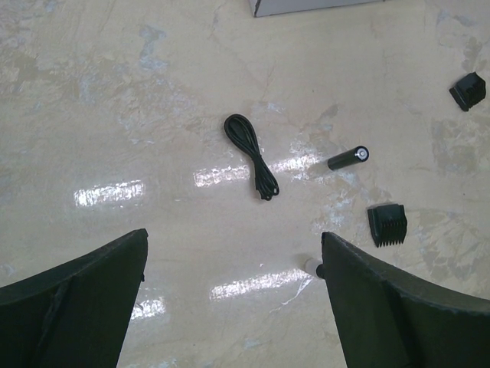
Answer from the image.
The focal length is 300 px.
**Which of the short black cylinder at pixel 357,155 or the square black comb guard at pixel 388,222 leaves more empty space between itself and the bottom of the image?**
the short black cylinder

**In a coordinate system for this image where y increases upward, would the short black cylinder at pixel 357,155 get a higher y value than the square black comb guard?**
yes

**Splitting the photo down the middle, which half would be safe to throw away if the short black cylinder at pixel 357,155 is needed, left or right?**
left

